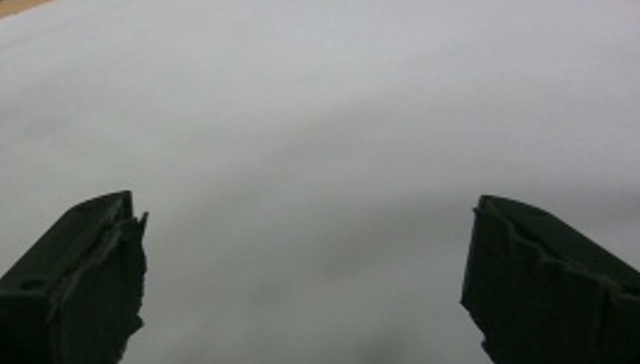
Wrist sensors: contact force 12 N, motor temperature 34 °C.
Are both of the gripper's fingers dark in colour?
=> Yes, both fingers are very dark, close to black.
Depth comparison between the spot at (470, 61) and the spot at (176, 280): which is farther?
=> spot at (470, 61)
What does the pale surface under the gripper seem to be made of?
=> It looks like white fabric or paper.
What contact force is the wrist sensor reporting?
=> 12 N
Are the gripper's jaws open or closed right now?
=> Open
